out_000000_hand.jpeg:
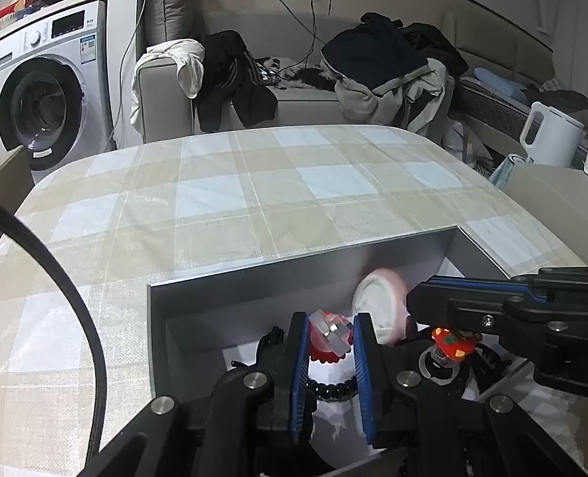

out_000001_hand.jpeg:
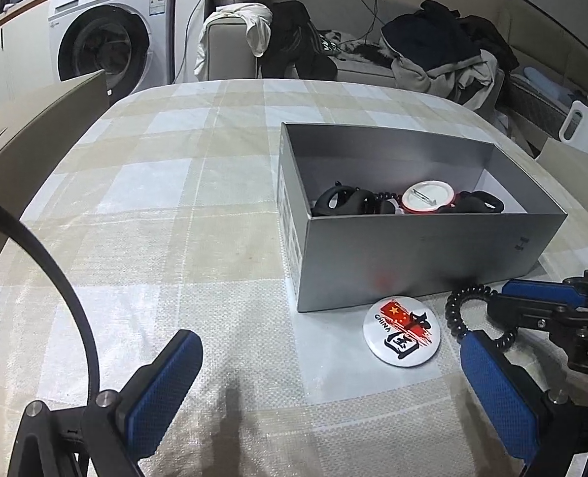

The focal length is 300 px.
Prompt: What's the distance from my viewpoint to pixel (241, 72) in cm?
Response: 98.0 centimeters

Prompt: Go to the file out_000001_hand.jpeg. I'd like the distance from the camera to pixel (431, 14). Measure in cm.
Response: 102.1 centimeters

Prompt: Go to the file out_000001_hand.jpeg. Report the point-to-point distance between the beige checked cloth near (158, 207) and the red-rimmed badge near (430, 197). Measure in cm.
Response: 20.7 centimeters

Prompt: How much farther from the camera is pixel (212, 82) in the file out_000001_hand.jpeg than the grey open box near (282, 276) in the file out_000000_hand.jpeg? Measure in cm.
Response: 32.4 centimeters

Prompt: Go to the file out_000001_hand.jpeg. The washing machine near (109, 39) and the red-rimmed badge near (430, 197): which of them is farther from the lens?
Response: The washing machine

